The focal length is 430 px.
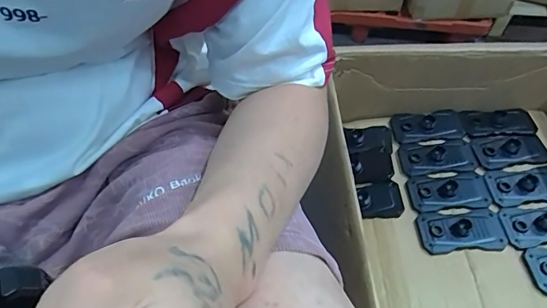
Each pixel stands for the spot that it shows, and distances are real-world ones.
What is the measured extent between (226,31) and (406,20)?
4.123 ft

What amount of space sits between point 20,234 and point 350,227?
0.315 metres

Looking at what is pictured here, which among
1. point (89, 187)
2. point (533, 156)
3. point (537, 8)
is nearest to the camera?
point (89, 187)

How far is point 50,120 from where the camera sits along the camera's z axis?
1.105 ft

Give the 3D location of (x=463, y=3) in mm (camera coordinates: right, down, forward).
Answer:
(609, -484, 1374)

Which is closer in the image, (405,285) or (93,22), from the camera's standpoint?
(93,22)

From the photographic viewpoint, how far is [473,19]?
140.0cm

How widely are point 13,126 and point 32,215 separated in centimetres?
8.0

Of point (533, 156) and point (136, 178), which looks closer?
point (136, 178)

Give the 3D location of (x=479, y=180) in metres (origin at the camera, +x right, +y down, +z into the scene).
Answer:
(0.305, 0.040, 0.634)

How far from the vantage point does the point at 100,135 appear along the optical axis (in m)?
0.360

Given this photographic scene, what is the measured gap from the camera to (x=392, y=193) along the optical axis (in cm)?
63.0

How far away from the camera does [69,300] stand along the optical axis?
0.127 meters

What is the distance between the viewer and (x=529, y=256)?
0.558 metres

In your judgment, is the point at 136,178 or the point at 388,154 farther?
the point at 388,154

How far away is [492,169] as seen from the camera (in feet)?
2.134

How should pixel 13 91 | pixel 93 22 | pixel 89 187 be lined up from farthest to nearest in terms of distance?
pixel 89 187 > pixel 13 91 > pixel 93 22

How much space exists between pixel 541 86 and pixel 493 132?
142 mm

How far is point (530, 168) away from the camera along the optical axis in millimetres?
639

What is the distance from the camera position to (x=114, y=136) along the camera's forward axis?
0.368 meters

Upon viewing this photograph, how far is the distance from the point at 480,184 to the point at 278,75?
17.12 inches

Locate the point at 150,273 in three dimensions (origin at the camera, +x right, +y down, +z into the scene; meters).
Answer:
(-0.039, 0.038, 0.136)

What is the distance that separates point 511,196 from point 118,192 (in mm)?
531
